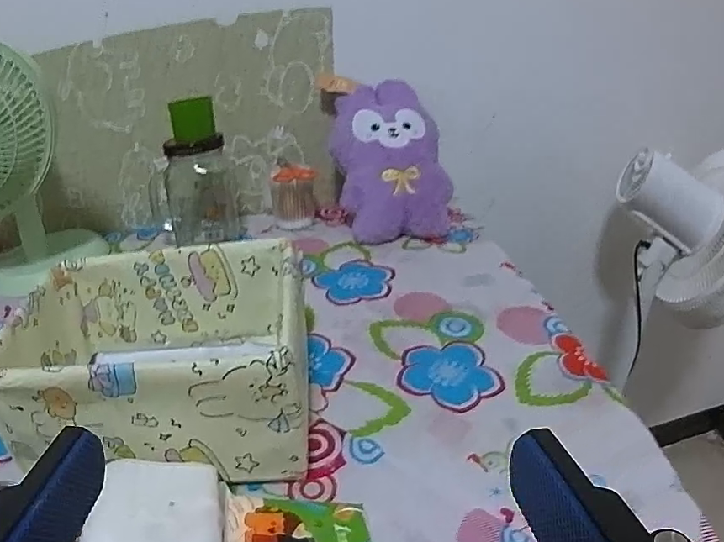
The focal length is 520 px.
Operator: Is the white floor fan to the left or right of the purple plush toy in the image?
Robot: Right.
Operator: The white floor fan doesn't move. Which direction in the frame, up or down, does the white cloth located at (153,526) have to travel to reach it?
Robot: Up.
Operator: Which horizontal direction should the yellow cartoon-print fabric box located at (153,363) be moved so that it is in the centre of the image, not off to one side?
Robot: Right.
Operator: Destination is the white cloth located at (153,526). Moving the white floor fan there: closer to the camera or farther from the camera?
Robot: Closer.
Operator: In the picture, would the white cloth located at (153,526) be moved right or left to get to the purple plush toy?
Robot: Right.
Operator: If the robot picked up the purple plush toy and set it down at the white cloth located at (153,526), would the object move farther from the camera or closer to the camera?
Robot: Closer.
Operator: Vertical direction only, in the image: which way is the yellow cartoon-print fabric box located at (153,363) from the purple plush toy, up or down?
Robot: Down.
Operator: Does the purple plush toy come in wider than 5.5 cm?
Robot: Yes.
